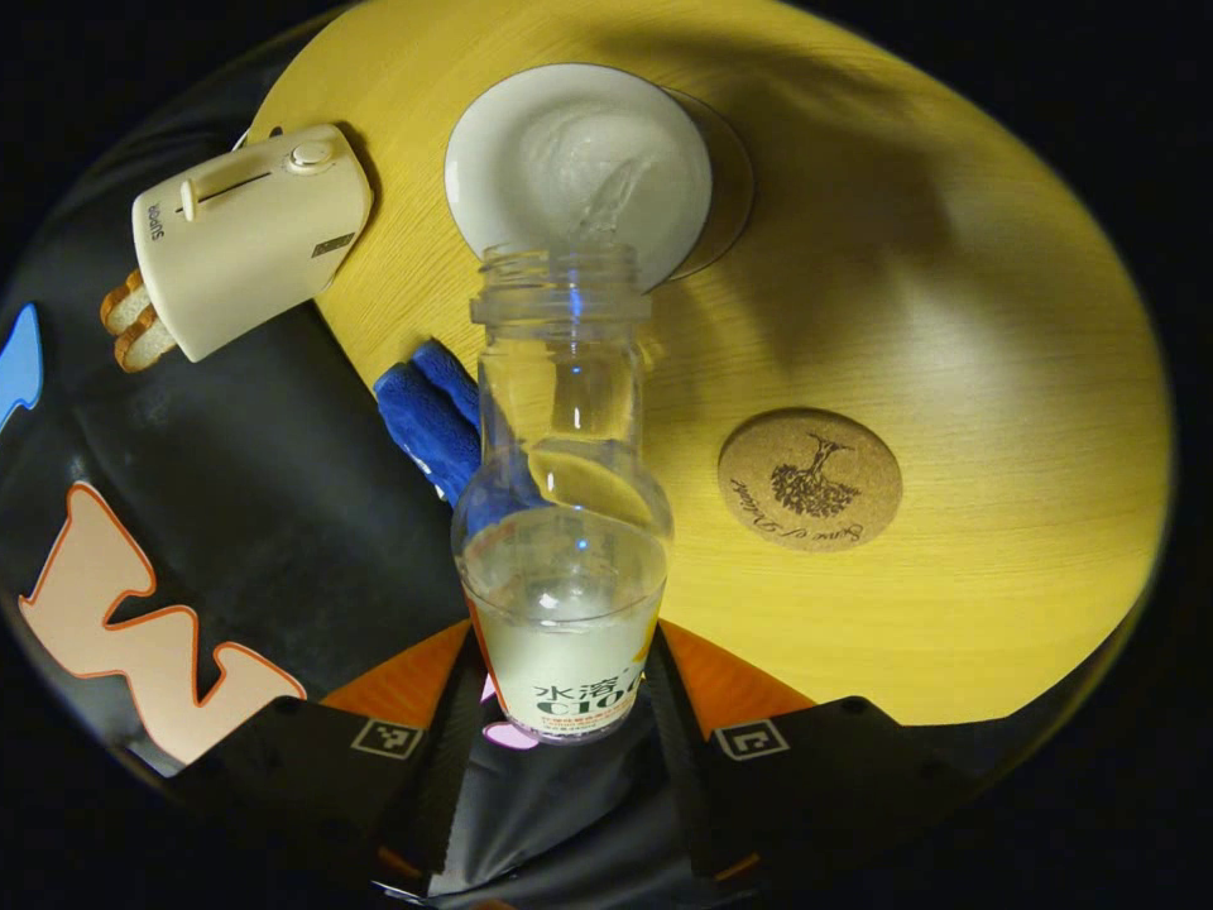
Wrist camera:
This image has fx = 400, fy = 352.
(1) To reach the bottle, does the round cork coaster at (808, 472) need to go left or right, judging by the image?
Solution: Left
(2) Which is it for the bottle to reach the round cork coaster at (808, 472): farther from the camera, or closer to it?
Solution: Farther
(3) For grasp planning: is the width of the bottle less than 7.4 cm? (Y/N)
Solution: Y
